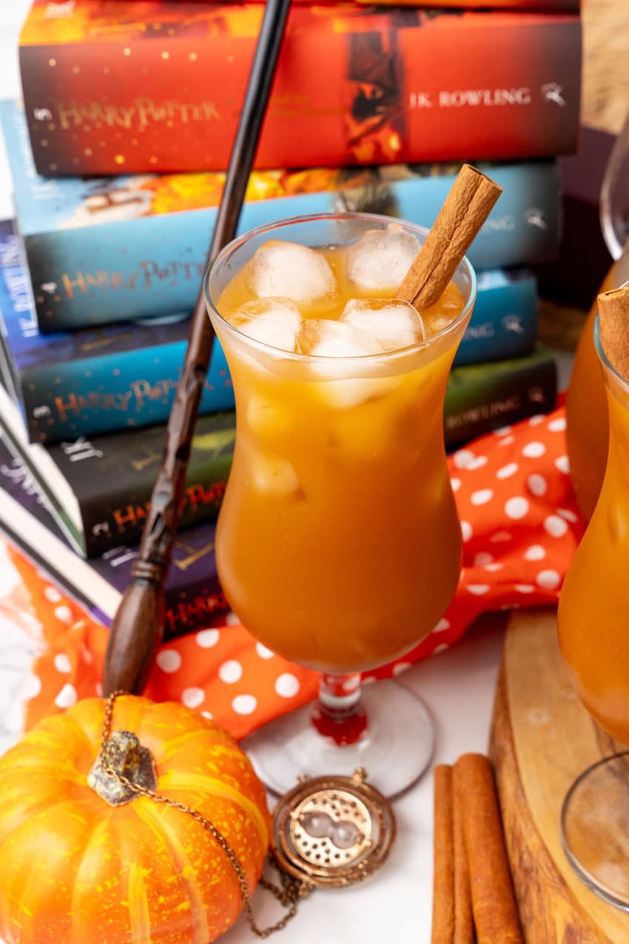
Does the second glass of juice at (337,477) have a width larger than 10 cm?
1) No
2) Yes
1

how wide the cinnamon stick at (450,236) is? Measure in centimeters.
1.2 cm

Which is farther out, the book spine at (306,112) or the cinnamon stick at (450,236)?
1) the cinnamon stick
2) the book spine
2

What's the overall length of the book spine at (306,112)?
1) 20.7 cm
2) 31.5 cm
1

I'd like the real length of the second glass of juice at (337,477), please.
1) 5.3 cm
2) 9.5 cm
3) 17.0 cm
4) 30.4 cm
3

